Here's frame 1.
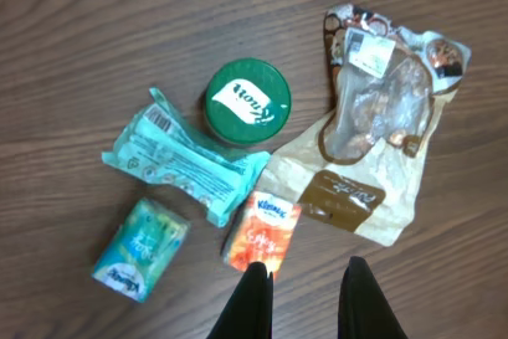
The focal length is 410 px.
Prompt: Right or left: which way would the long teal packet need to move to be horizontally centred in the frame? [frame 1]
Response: right

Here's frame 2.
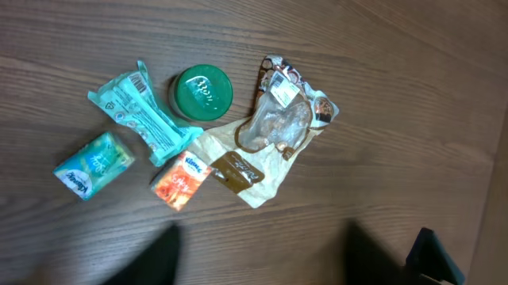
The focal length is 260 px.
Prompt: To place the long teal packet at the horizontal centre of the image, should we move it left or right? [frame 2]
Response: right

